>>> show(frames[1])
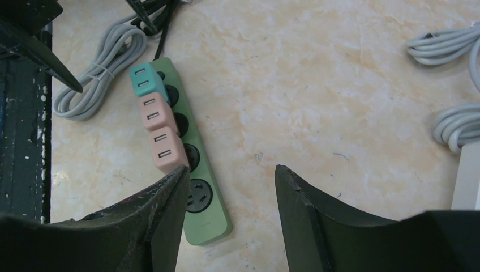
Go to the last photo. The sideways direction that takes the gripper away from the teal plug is right.
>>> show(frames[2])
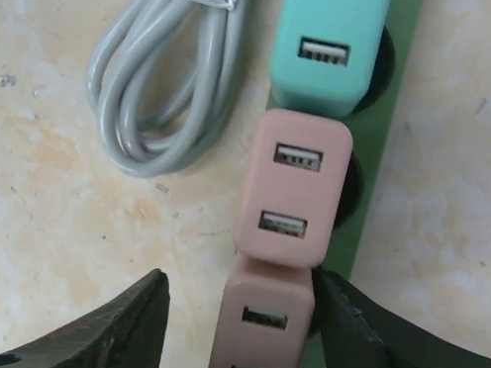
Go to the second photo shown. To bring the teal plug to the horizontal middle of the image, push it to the left.
